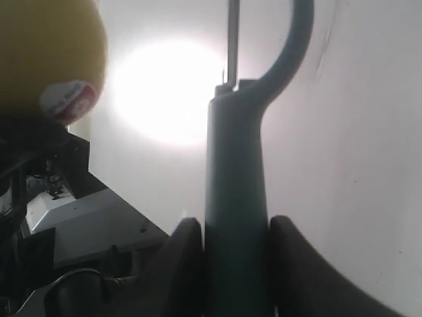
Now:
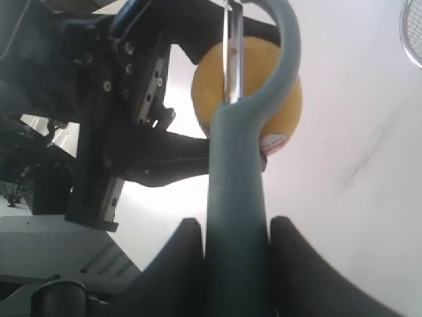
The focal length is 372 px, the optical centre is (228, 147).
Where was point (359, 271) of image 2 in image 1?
[348, 176]
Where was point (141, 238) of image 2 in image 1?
[153, 199]
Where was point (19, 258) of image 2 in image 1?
[81, 240]
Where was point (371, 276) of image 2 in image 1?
[361, 178]
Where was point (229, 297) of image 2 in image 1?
moved
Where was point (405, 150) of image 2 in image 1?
[367, 13]
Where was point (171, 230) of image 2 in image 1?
[173, 183]
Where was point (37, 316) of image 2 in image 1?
[55, 314]
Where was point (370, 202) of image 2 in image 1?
[342, 92]
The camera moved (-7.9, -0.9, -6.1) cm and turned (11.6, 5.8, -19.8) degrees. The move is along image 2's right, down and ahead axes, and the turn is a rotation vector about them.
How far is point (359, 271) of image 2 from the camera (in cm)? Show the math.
In image 1: (348, 176)
Lens distortion: small
Without the rotation = (348, 176) rotated by (-11.6, -5.8, 19.8) degrees = (283, 285)
Disparity in x = 283 - 359 = -76 px
Pixels from centre = 283 - 228 = 55 px
Depth = (focal length × move right - pixels from centre × move ahead) / disparity = (372 × (-7.9) - 55 × (-6.1)) / (-76) = (-2938.8 - (-335.5)) / (-76) = -2603.3 / (-76) = 34.3 cm
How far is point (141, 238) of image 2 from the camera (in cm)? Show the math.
In image 1: (153, 199)
Lens distortion: small
Without the rotation = (153, 199) rotated by (-11.6, -5.8, 19.8) degrees = (81, 242)
Disparity in x = 81 - 141 = -60 px
Pixels from centre = 81 - 228 = -147 px
Depth = (focal length × move right - pixels from centre × move ahead) / disparity = (372 × (-7.9) - (-147) × (-6.1)) / (-60) = (-2938.8 - 896.7) / (-60) = -3835.5 / (-60) = 63.9 cm
